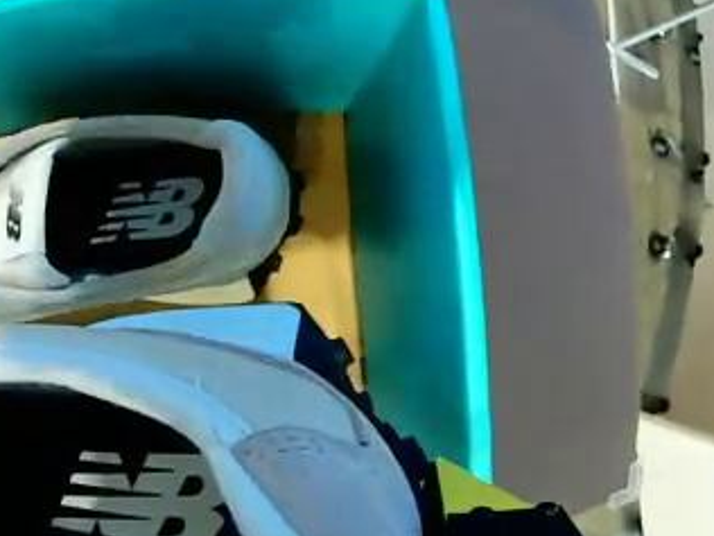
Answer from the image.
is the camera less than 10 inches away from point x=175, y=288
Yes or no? Yes.
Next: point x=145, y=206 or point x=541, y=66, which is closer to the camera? Point x=145, y=206.
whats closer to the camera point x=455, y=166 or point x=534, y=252 Point x=455, y=166.
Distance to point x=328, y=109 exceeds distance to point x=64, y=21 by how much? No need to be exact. ~5 inches.
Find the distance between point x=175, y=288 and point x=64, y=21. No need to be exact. ~5 inches.
